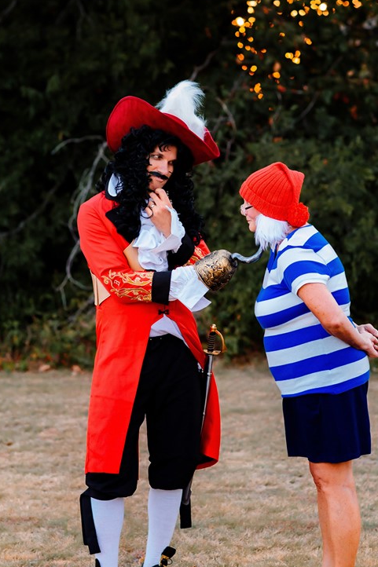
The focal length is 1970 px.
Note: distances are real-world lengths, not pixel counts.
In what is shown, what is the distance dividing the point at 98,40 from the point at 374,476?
9641 mm

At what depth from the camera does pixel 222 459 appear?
11.9m

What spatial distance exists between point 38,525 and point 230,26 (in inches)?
467

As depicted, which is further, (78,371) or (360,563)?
(78,371)

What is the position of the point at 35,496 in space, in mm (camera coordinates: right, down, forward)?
(-796, 1109, 10271)

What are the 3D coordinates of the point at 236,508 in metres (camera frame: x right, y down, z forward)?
(0.24, 1.11, 9.74)

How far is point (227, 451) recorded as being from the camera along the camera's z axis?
12.3 meters

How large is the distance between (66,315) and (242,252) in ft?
9.60

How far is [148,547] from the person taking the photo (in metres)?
7.48

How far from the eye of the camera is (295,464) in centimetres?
1151

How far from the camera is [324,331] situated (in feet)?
21.6

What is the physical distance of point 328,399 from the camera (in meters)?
6.60

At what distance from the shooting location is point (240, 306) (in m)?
18.6

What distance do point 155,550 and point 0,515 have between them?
2325 millimetres

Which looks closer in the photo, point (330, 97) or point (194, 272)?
point (194, 272)

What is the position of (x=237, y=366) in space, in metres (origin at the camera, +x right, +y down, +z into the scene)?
(0.47, 0.81, 19.17)

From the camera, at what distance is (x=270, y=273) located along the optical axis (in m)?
6.74

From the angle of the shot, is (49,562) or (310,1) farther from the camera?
(310,1)

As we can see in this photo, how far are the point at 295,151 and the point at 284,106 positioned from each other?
185 centimetres

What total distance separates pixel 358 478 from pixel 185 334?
3.88 metres

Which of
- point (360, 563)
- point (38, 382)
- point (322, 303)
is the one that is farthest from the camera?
point (38, 382)

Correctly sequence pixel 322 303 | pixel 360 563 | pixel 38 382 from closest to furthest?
pixel 322 303
pixel 360 563
pixel 38 382

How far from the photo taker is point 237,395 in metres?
16.1
